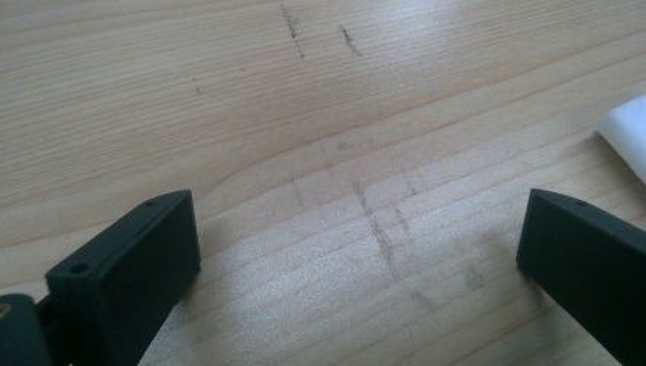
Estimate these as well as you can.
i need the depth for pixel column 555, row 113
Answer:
4.8 inches.
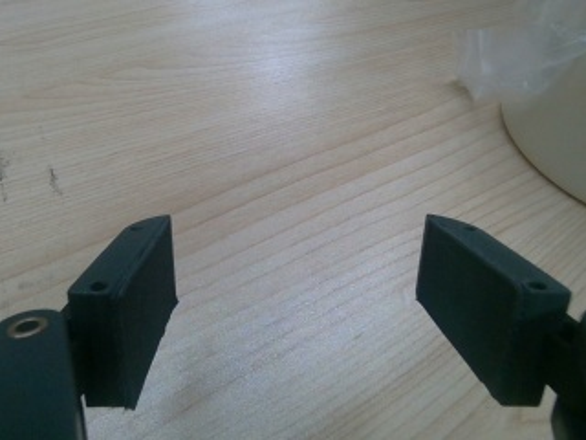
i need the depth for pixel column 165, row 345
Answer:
5.4 inches.
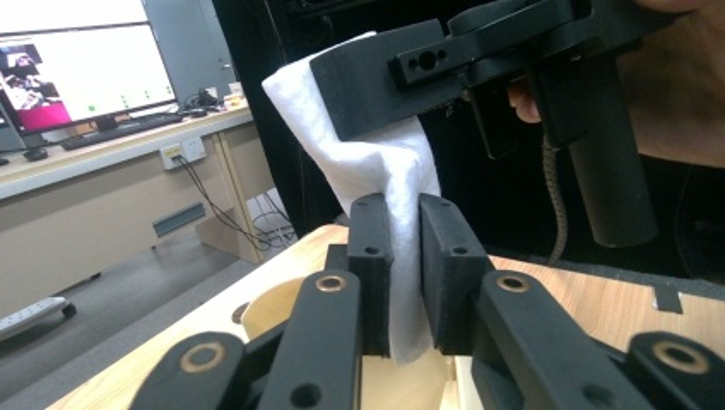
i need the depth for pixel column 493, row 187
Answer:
44.0 inches.
